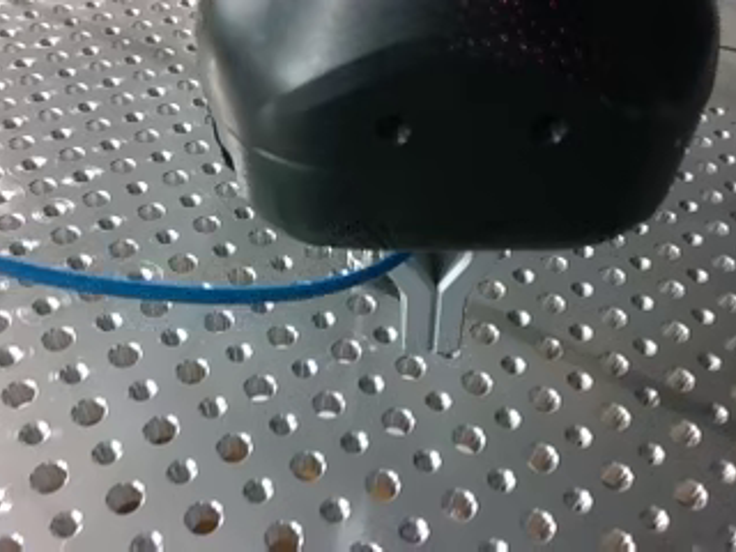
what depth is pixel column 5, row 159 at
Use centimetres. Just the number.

26.0

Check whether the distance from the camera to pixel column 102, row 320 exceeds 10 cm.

Yes.

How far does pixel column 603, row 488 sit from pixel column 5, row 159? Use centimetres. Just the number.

23.2

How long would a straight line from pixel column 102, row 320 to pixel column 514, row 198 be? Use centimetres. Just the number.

16.3

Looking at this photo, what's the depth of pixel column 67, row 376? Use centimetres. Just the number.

20.0

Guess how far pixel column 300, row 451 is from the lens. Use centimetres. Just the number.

18.7

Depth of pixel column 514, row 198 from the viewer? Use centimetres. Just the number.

8.7

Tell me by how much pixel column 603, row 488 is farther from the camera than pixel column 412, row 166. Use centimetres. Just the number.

10.3

